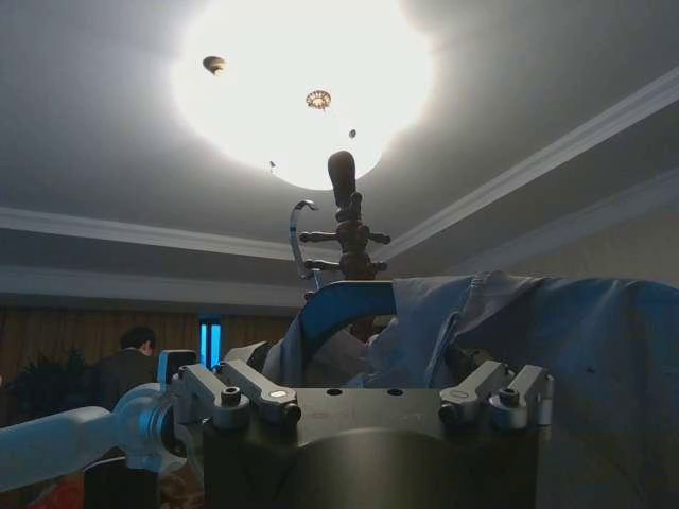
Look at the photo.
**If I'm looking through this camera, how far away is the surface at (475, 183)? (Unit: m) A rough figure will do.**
~3.29 m

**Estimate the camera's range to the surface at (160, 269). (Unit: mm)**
~4094 mm

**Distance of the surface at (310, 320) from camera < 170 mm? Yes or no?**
no

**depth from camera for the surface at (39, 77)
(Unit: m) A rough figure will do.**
~1.91 m

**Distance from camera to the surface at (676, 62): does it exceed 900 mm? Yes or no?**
yes

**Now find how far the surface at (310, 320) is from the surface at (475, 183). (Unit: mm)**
~3211 mm

